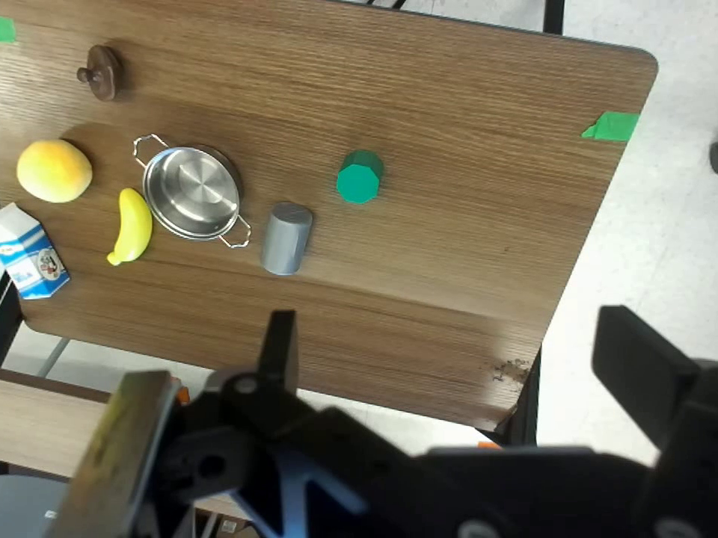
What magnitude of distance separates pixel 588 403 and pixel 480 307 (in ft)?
3.828

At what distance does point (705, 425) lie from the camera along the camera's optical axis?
9.5 centimetres

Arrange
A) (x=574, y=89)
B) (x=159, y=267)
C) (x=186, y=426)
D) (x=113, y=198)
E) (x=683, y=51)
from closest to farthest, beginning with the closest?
1. (x=186, y=426)
2. (x=574, y=89)
3. (x=113, y=198)
4. (x=159, y=267)
5. (x=683, y=51)

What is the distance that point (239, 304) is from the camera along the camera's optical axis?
0.639 metres

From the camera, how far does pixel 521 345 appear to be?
0.610 meters

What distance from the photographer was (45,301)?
68.3 centimetres

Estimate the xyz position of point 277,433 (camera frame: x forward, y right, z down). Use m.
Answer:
(0.095, -0.014, 0.029)

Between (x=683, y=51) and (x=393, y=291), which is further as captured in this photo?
(x=683, y=51)

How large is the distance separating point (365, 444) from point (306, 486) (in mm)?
15

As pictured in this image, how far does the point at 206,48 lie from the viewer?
49.2 cm

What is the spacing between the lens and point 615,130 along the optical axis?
0.476 m

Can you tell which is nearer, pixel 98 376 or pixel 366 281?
pixel 366 281

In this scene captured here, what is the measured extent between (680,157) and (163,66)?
110.6cm

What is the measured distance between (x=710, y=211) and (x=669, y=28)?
418 mm

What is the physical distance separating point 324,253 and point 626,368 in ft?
1.493

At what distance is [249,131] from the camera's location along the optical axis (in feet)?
1.728

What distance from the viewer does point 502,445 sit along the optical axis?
2.230 feet

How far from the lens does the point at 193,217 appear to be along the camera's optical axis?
0.577 meters

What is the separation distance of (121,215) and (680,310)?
1328 mm

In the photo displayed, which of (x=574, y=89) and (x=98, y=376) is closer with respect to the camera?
(x=574, y=89)

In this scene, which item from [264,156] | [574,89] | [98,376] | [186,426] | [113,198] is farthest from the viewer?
[98,376]

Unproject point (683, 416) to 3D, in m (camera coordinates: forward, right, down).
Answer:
(0.098, 0.057, 0.026)

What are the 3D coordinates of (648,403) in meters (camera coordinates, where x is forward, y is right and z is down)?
(0.135, 0.071, 0.033)
